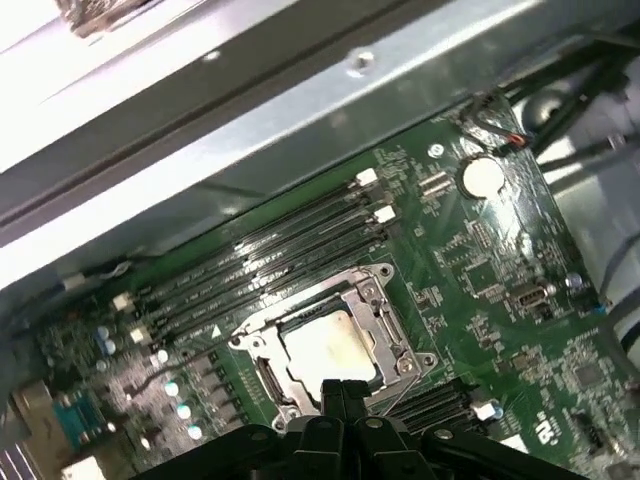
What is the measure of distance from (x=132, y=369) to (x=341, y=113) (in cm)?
22.8

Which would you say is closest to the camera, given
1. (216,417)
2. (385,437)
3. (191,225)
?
(385,437)

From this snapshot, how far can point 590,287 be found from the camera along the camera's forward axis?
211 millimetres

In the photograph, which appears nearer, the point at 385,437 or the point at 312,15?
the point at 312,15

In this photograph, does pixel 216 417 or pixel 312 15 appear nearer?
pixel 312 15

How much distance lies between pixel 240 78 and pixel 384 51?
0.082 feet

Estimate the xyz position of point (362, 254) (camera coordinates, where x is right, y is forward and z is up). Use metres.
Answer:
(0.024, 0.220, -0.005)

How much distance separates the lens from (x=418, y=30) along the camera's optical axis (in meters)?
0.066

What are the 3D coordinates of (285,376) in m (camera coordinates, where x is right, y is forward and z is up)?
(-0.019, 0.224, -0.074)

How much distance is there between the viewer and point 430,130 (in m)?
0.211

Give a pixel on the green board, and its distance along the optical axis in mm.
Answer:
(481, 260), 216 mm

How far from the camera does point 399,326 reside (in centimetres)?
21.7

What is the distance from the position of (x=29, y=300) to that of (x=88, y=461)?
0.101 m

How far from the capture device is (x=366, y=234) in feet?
0.713

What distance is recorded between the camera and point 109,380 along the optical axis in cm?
24.1

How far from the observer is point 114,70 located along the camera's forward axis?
247 millimetres

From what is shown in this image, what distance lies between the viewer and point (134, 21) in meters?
0.244

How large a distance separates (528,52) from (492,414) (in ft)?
0.580
